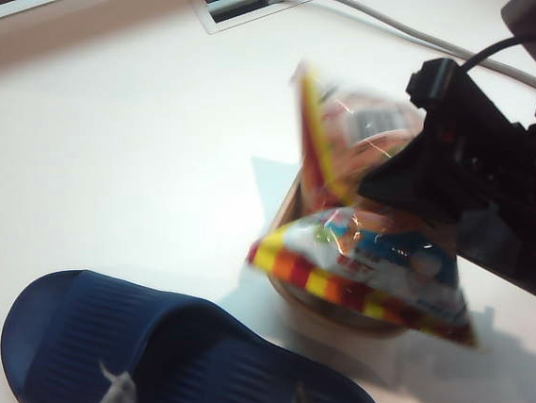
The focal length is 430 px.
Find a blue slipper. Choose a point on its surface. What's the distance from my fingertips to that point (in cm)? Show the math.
Where the fingertips would meet: at (211, 399), depth ≈ 9.5 cm
Blue slipper: at (180, 369), depth ≈ 29.5 cm
Forward = object depth - fingertip depth = 29.5 - 9.5 = 20.0 cm
Right of the fingertips ≈ -4.1 cm
Down from the fingertips ≈ 6.0 cm
Total distance = √(forward² + right² + down²) = √(20.0² + (-4.1)² + 6.0²) = 21.3 cm
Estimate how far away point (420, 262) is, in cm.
23.6
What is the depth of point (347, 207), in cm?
25.2
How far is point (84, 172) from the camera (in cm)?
41.6
